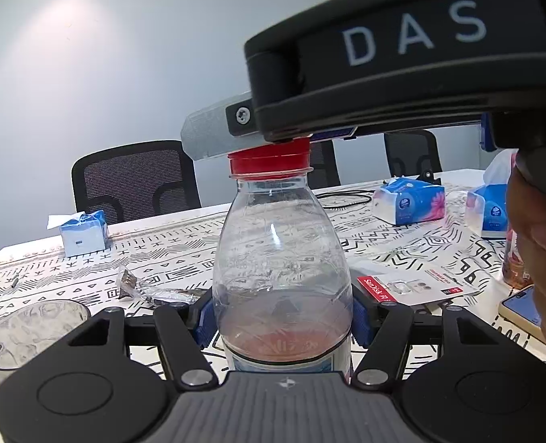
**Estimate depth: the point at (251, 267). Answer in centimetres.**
11.4 cm

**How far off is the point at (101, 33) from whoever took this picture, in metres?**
1.296 m

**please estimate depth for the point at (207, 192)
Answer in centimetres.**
176.8 cm

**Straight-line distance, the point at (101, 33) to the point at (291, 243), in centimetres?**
192.6 cm

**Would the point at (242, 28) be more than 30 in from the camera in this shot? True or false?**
True

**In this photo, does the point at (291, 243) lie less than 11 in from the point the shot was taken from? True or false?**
True

